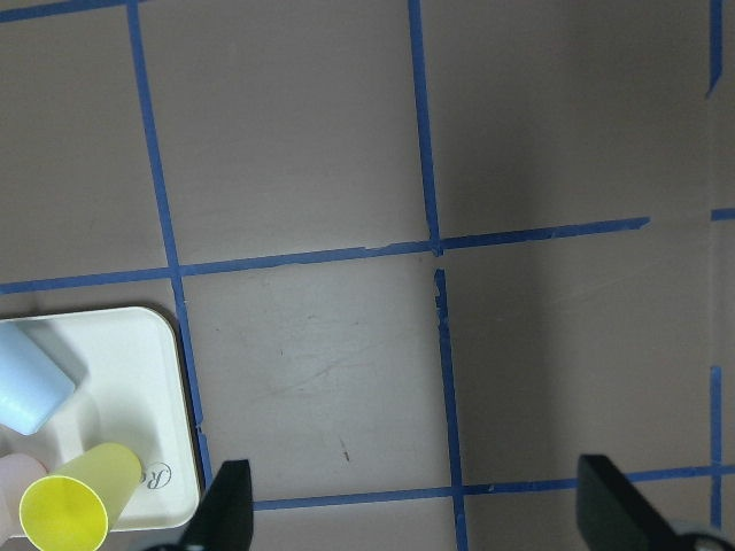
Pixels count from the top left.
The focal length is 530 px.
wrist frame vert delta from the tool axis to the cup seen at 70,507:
down: 17.1 cm
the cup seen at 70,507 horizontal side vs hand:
left
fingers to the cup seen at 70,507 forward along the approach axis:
27.2 cm
